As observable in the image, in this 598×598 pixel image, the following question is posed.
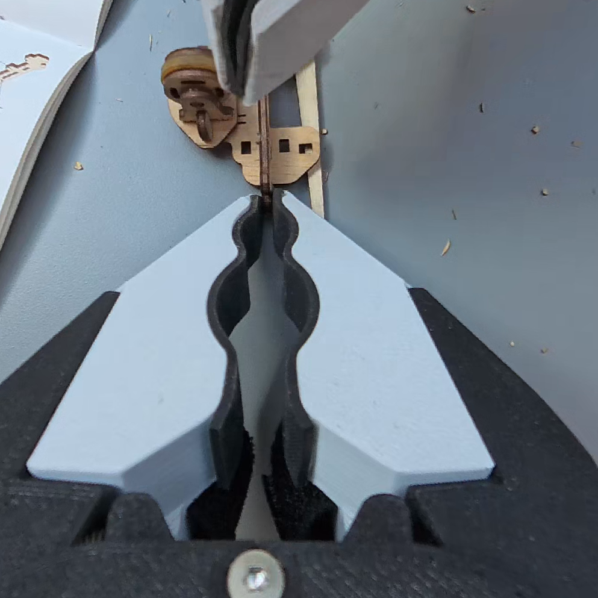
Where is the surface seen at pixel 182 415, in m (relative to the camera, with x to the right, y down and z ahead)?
(-0.018, 0.017, 0.073)

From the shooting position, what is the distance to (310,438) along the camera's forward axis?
7.3 cm

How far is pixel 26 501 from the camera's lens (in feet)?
0.206

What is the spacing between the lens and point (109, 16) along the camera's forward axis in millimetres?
156

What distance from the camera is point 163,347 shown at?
8.4 cm

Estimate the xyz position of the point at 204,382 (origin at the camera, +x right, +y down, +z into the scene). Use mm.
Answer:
(-15, 13, 78)

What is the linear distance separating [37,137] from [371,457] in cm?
14.1

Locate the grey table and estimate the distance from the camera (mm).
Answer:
(569, 197), 156 mm

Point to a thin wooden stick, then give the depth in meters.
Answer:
[308,102], 0.154 meters

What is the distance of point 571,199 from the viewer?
156 millimetres

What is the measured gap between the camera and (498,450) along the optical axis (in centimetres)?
7.1

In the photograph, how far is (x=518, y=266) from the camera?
0.155 metres

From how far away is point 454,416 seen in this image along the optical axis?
75 millimetres

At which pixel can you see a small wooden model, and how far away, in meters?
[212,112], 0.137 meters
